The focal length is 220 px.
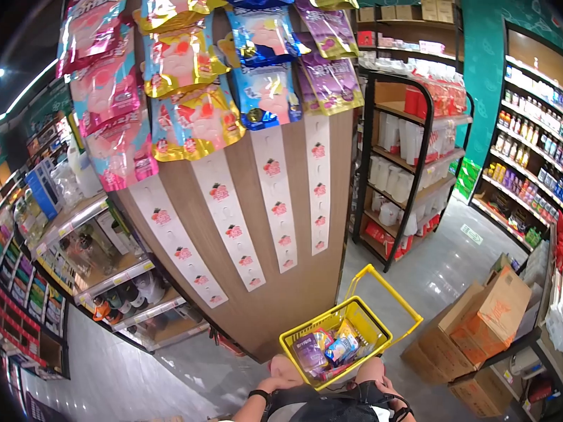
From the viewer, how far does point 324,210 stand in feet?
1.858

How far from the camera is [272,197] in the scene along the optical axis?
462mm

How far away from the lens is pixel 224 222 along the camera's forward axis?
0.437m

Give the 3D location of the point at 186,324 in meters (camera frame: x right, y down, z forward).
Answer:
(-0.696, 0.806, 1.294)

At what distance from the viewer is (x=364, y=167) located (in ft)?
4.337

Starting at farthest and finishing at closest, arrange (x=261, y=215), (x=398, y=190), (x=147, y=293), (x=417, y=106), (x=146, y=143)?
(x=398, y=190) > (x=147, y=293) > (x=417, y=106) > (x=261, y=215) > (x=146, y=143)

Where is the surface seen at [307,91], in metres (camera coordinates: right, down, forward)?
(0.044, -0.213, 0.340)

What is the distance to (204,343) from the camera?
123.0 centimetres

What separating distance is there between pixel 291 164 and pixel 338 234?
31.9 cm

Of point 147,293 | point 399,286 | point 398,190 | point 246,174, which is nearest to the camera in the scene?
point 246,174

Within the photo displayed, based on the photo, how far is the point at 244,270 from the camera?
54.5 cm

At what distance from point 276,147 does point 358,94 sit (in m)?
0.186

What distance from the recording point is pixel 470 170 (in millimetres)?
1843

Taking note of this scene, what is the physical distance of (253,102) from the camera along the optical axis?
11.29 inches

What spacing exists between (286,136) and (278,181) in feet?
0.318

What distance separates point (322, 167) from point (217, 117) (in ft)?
0.931

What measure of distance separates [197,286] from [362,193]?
1.332 metres

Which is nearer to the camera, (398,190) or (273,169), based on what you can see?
(273,169)

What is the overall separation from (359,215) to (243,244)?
4.348 ft

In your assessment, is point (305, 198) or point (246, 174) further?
point (305, 198)

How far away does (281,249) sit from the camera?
565 millimetres

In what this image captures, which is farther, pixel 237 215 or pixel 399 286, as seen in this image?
pixel 399 286

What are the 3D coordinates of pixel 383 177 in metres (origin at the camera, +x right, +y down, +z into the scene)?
(0.641, -0.218, 1.247)
